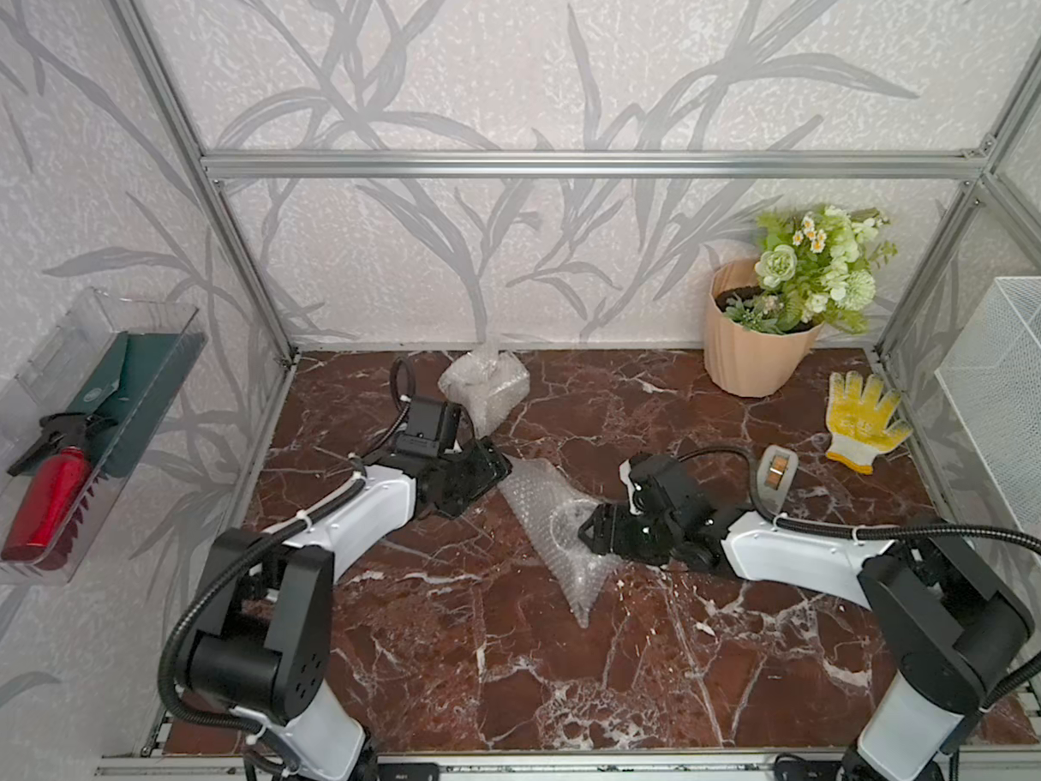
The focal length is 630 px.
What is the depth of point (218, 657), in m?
0.469
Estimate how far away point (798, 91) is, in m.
0.901
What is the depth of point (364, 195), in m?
1.020
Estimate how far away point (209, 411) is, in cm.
102.7
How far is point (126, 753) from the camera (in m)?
0.823
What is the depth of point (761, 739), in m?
0.796
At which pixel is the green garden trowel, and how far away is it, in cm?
(136, 378), 76.1 cm
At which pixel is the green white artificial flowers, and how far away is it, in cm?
(815, 267), 96.7 cm
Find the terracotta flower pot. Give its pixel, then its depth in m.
(732, 347), 1.052 m
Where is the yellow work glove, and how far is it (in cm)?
(858, 421), 111.0 cm
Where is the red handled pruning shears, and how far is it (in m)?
(55, 466), 0.626 m
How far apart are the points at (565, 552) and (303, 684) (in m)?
0.436
